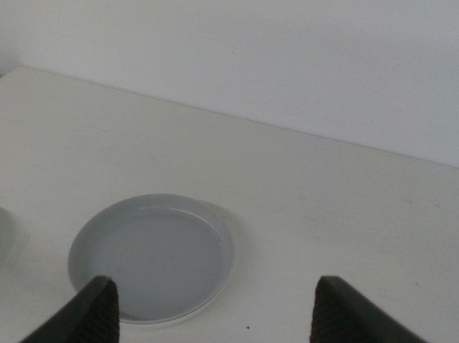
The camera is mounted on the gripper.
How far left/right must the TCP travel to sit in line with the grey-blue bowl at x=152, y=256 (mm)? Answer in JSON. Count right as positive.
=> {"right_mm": -53}
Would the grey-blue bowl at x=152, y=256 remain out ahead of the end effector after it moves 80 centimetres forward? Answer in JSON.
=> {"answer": false}
